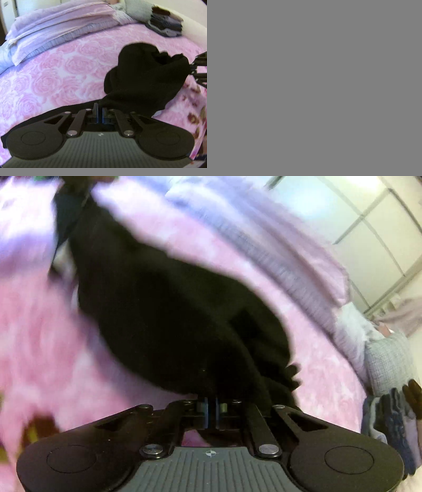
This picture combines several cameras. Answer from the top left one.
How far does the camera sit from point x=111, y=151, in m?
0.045

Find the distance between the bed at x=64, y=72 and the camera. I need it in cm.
32.5

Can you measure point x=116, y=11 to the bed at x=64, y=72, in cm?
81.1

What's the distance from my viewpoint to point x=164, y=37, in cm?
59.2

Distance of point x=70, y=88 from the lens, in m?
0.271

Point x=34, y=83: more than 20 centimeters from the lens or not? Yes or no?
Yes.

